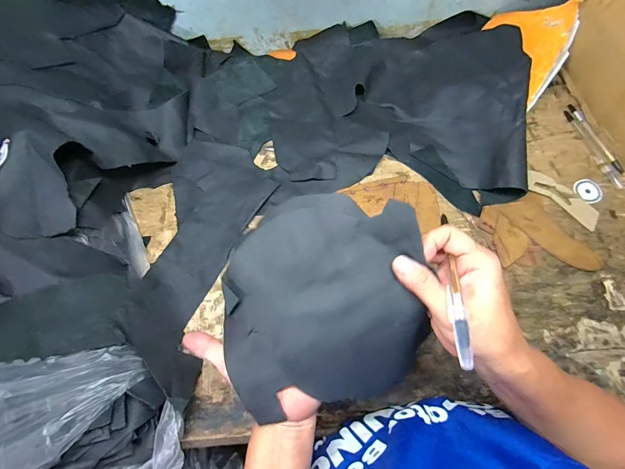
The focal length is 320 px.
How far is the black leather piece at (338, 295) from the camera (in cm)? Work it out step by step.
Edge pixels: (326, 193), (325, 402)
Physical size: about 17.1 cm
Size in pixels = sqrt((326 - 325)^2 + (402 - 193)^2) = 209 px
Distance = focal length * physical size / size in pixels = 320 * 17.1 / 209 = 26.2 cm
